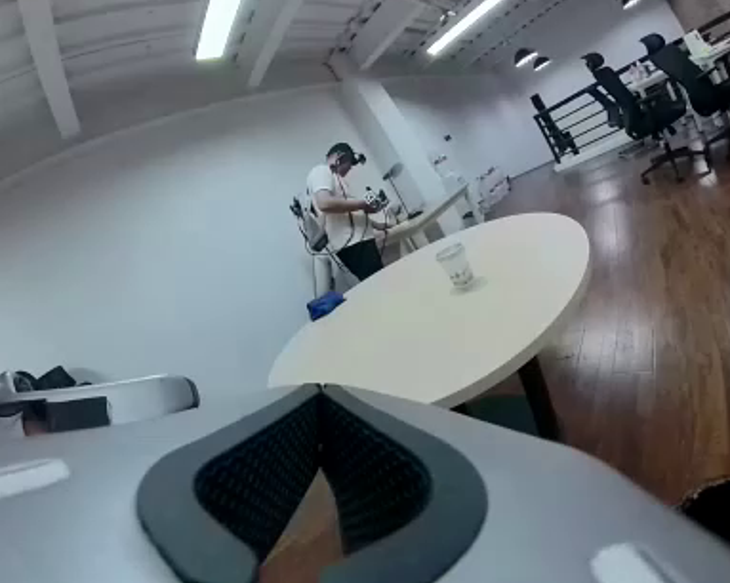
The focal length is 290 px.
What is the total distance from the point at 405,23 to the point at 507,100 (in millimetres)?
3487

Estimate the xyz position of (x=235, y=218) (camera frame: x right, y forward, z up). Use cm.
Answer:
(-102.9, 208.0, 57.1)

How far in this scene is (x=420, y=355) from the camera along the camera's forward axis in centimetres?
52.4

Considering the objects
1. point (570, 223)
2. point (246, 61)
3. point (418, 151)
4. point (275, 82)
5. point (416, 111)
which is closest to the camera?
point (570, 223)

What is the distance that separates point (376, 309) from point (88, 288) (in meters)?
1.942

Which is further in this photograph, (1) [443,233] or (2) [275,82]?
(1) [443,233]

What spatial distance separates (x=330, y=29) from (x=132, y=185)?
249.7 cm

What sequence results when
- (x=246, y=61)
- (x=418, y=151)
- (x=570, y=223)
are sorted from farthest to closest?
(x=418, y=151) > (x=246, y=61) > (x=570, y=223)

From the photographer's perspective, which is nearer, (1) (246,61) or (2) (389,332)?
(2) (389,332)

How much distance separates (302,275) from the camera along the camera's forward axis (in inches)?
92.95

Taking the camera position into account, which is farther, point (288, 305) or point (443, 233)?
point (443, 233)

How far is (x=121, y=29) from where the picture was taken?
100.5cm

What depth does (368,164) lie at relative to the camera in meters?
2.973

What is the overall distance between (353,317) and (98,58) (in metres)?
2.467

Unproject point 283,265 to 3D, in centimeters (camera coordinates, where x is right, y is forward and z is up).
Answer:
(-66.8, 227.3, 20.4)

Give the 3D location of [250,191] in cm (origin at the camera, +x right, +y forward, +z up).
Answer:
(-95.1, 217.2, 82.7)

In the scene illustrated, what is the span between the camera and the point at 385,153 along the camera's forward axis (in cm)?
302.6

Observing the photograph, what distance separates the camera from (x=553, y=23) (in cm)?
335.7

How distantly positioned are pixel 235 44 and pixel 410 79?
2.986 m

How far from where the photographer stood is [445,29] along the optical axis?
244.0 centimetres

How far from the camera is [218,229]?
199.4 centimetres

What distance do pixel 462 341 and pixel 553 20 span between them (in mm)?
6440

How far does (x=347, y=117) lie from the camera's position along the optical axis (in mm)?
2914
